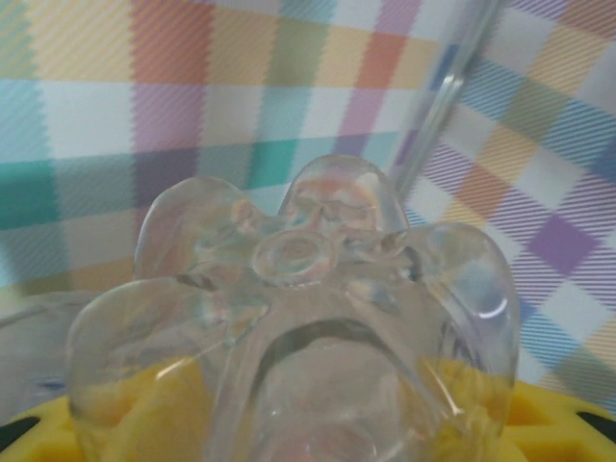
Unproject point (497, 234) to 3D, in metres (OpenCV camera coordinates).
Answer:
(0.396, 0.004, 0.765)

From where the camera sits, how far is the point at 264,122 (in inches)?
22.06

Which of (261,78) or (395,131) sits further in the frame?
(395,131)

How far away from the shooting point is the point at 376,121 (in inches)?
28.23

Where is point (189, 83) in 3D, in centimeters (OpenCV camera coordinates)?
(-13.7, -18.0, 45.5)

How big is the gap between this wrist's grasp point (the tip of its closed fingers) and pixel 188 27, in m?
0.43

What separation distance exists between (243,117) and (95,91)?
19.2cm

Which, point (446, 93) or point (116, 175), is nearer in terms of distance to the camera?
point (116, 175)

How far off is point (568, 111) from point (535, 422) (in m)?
0.74

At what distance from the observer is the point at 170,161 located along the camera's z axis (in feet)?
1.66

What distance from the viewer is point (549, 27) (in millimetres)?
626

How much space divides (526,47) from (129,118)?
66.4cm

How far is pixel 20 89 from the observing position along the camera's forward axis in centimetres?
36.1

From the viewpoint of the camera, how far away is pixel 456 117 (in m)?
0.78

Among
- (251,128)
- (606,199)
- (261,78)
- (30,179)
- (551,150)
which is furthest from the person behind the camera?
(551,150)

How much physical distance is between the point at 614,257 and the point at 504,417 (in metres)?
0.73

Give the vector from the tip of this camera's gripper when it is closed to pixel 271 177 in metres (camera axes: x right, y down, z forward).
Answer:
(-0.053, -0.128, 0.550)

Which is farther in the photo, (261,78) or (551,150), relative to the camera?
(551,150)

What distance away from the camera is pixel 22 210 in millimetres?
432

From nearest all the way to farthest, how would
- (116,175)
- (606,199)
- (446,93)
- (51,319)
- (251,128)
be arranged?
(51,319) < (116,175) < (251,128) < (606,199) < (446,93)

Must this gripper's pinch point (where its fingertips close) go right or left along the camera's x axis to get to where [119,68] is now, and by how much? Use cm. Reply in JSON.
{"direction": "left", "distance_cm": 19.6}

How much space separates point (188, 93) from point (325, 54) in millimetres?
212

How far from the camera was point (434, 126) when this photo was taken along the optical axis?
0.80 m

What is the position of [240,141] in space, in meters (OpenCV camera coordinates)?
(-0.092, -0.133, 0.556)

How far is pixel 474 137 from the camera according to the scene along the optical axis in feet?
2.50

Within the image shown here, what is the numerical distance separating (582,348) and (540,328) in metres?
0.07

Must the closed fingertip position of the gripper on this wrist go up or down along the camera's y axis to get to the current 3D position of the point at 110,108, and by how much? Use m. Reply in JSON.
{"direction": "up", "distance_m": 0.174}
